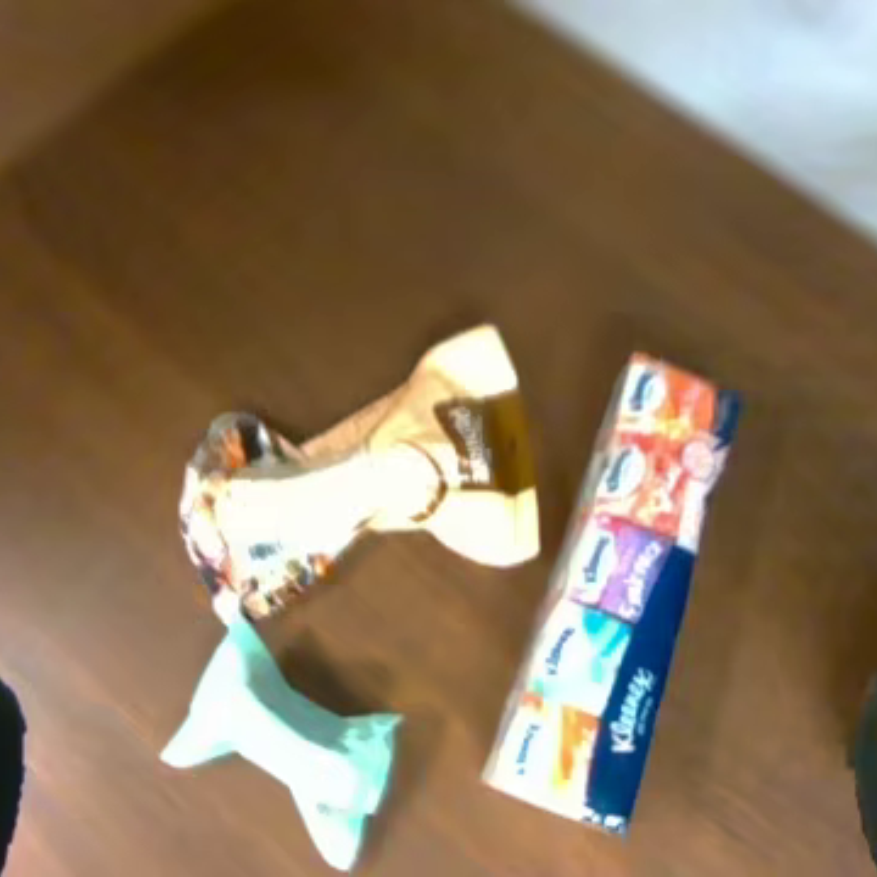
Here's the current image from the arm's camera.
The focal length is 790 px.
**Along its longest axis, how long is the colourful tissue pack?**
Roughly 26.1 centimetres

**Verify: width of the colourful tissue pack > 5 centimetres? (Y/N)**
Y

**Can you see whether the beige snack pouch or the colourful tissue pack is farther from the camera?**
The beige snack pouch

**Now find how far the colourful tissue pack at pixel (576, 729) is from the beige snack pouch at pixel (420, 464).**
Roughly 17.3 centimetres

